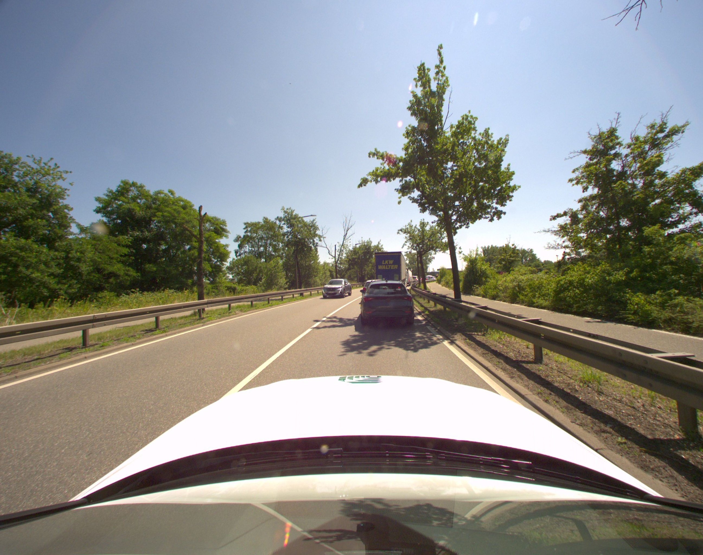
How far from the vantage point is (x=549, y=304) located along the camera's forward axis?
9.44 metres

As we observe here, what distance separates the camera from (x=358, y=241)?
47464 mm

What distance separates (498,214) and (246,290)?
24911 millimetres

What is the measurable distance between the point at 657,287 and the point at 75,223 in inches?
1122

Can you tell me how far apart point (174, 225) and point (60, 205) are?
10.3m

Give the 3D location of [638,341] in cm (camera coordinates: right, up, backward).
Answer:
(531, -122, -495)

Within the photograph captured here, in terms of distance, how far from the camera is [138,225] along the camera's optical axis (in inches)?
969

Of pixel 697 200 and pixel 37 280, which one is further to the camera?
pixel 37 280

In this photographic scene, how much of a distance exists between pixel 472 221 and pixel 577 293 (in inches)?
182

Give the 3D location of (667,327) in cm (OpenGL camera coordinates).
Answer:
(665, -108, -563)

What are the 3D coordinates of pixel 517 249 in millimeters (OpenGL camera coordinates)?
(14440, 2347, -23622)

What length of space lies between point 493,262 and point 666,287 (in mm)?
19276

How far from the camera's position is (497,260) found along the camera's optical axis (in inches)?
974

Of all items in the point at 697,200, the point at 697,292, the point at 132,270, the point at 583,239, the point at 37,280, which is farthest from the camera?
the point at 132,270

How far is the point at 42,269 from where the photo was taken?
15187 millimetres

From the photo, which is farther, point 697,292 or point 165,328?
point 165,328

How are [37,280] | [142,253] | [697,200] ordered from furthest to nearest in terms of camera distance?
[142,253], [37,280], [697,200]

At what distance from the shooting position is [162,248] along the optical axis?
27977 mm

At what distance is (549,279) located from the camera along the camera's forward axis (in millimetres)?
10201

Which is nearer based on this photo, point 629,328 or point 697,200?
point 629,328

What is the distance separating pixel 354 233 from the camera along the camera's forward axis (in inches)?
1357

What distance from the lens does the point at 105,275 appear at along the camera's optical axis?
23461mm

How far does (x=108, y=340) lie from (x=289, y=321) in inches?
187
